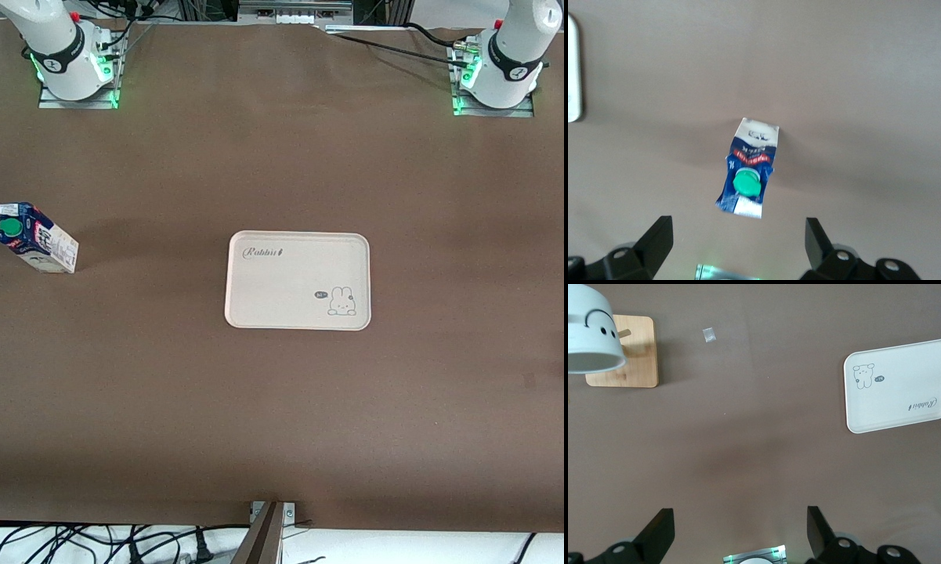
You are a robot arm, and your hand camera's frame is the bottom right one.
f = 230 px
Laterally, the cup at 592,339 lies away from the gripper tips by 18 centimeters to the left.
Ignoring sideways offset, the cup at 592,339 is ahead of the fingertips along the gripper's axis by 11 centimeters.
